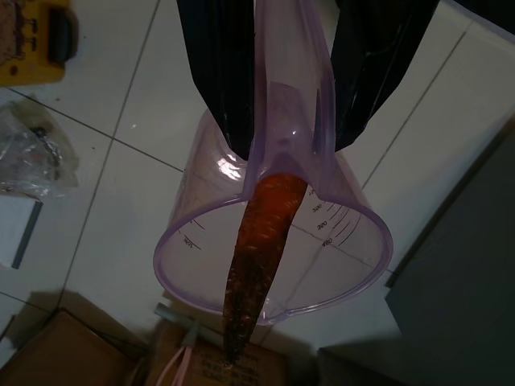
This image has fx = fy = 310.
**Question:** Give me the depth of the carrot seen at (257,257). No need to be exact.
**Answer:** 10 cm

